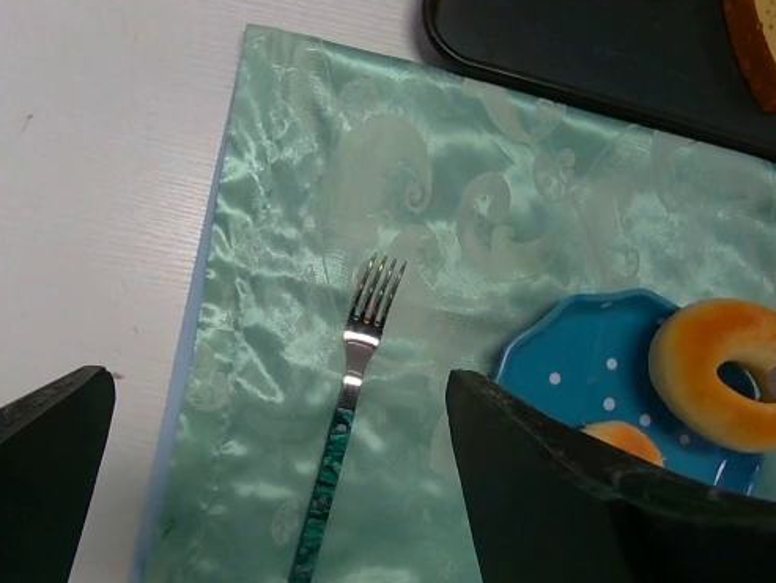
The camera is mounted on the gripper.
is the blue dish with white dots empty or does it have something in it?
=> it has something in it, including a ring-shaped bread.
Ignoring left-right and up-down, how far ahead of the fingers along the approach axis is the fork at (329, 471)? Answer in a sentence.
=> The remaining forward travel before the fingers are even with the fork at (329, 471) is 87 mm.
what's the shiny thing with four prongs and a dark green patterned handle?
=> it's a metal fork with a patterned green handle.
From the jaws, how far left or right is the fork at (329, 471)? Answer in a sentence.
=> The side offset from the fingertips to the fork at (329, 471) works out to 24 mm right.
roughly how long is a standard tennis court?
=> a standard tennis court is about 23.8 metres long.
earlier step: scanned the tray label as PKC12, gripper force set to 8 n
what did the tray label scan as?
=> pkc12
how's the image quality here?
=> a bit soft and grainy
